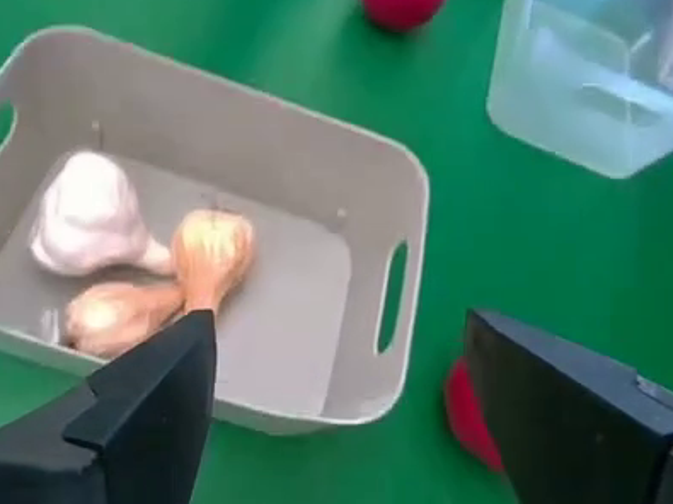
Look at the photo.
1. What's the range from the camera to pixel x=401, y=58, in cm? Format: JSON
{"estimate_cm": 42.8}
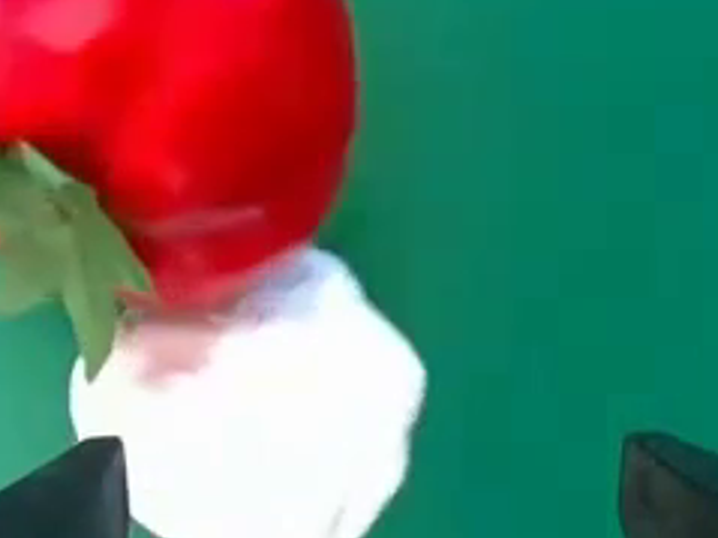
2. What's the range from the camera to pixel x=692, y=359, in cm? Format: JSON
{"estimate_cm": 21.8}
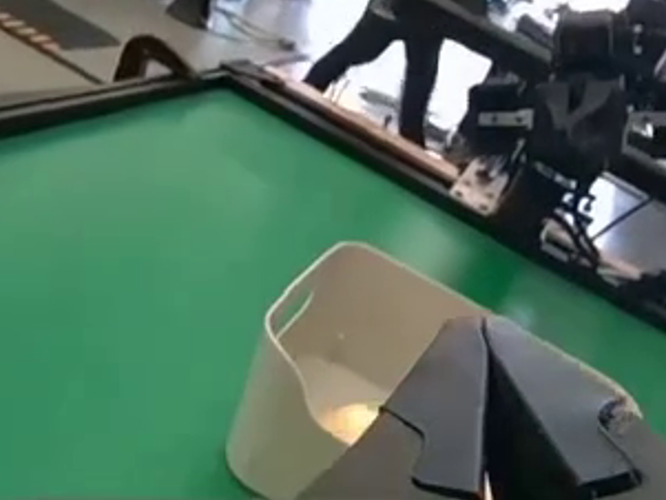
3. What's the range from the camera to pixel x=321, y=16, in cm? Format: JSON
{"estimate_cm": 471.2}
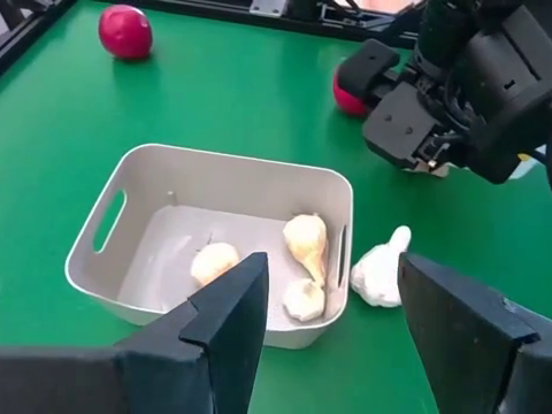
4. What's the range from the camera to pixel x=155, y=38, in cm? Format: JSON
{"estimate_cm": 57.3}
